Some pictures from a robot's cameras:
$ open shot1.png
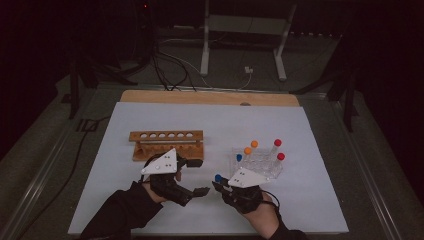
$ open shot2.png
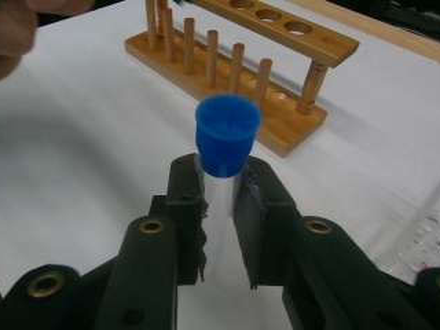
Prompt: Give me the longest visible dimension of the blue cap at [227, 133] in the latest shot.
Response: Roughly 20mm at its longest.

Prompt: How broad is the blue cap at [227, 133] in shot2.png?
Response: Around 12mm, I'd say.

